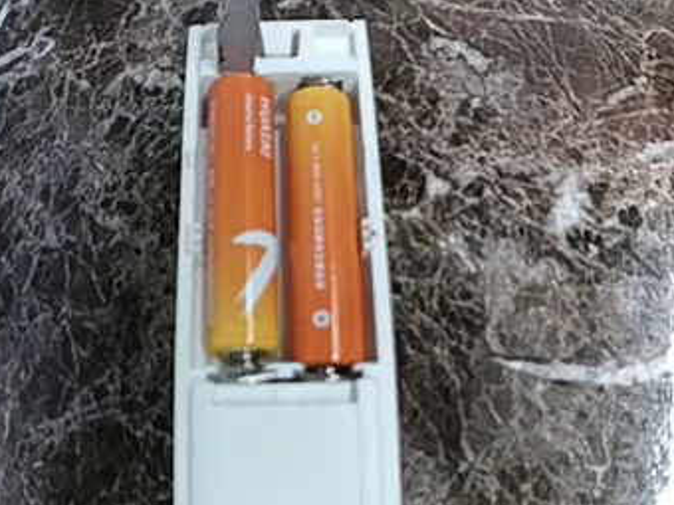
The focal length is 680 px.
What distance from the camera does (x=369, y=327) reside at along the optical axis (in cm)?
9.0

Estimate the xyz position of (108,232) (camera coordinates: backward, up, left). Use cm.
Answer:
(-15.7, 0.5, 5.5)

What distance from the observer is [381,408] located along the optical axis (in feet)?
0.283

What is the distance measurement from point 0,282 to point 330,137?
0.103m

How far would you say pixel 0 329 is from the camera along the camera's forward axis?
0.497 feet

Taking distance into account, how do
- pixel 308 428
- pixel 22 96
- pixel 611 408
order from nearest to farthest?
pixel 308 428
pixel 611 408
pixel 22 96

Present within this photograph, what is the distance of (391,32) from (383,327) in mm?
102

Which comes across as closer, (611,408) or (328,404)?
(328,404)

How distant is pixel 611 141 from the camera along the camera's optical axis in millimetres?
154

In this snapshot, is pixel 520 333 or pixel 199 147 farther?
pixel 520 333

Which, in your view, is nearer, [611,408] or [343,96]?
[343,96]

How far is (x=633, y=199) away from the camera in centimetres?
14.9

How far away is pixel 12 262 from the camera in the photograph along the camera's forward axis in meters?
0.157

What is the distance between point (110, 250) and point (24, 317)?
0.027m

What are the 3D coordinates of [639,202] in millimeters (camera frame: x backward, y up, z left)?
(-149, 12, -71)

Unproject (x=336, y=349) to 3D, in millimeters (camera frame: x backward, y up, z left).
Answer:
(-88, -13, 0)

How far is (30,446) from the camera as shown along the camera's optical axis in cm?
14.2

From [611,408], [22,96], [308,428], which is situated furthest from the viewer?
[22,96]

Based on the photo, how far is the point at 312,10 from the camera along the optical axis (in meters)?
0.172

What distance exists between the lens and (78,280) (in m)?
0.154

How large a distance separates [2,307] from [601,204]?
14.5 centimetres

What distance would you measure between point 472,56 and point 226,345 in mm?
109
